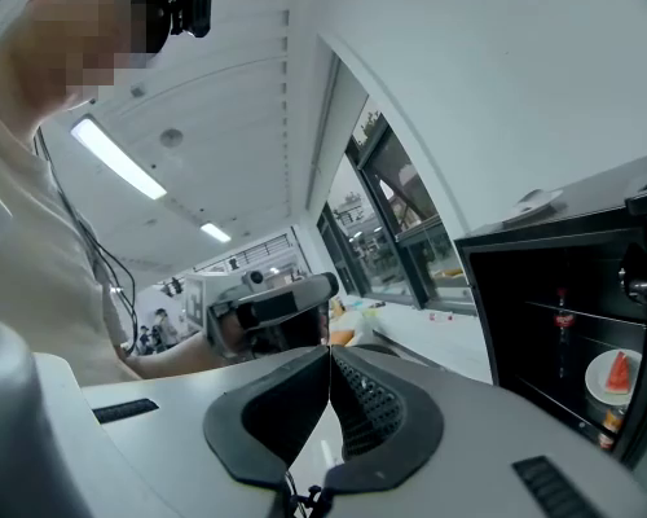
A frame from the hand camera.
**Would you say the spot at pixel <318, 324> sits under 10cm away from the camera? Return a boolean.**
False

**At what distance from the camera does the spot at pixel <396, 193> appear? [cm]**
149cm

**Estimate how far from the lens the spot at pixel <285, 136> is. [cm]**
216cm

**Which one is more in the foreground, the spot at pixel <359, 178> or the spot at pixel <444, 349>?**
The spot at pixel <444, 349>

**Is the spot at pixel <290, 211> nearer than 200cm to the camera or not? Return a boolean.**
False

**distance from camera to the spot at pixel <497, 205>? [cm]**
51cm

**Distance between the spot at pixel <318, 324> and the spot at pixel <359, 178> please
[cm]**
175cm

